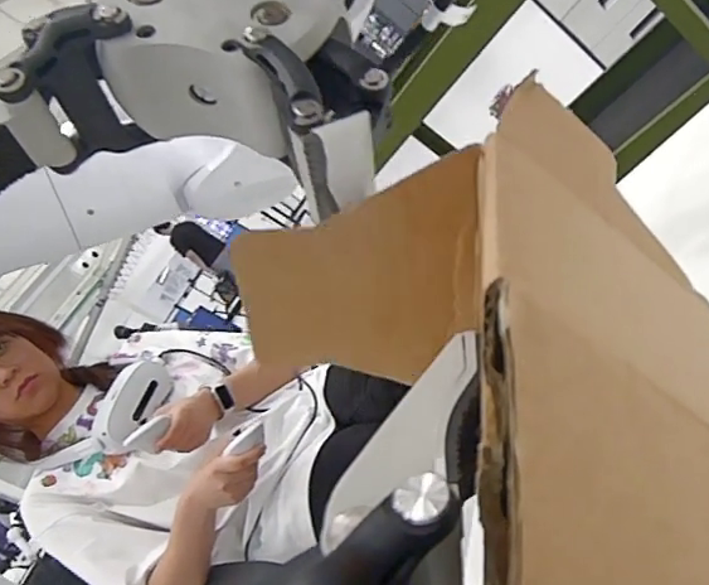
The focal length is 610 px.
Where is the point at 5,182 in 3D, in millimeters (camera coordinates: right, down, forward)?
(-100, -32, 204)

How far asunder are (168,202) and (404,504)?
47.1 centimetres

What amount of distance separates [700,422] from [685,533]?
21mm

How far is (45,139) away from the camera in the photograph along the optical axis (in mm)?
204

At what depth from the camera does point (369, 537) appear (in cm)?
8.0

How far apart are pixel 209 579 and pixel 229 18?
901 mm

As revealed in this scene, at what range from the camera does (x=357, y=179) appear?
0.640 feet

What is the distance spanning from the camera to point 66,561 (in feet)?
3.287

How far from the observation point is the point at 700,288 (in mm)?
356

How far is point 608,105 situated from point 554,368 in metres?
1.111

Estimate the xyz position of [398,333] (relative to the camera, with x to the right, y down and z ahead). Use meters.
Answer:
(0.013, 0.012, 0.192)

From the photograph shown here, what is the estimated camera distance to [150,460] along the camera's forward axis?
1.003 meters

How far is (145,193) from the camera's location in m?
0.510

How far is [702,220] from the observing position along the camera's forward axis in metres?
0.390

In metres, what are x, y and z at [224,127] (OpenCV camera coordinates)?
(-0.040, -0.053, 0.212)

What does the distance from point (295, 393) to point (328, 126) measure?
886 mm

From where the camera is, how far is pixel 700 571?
0.062 meters
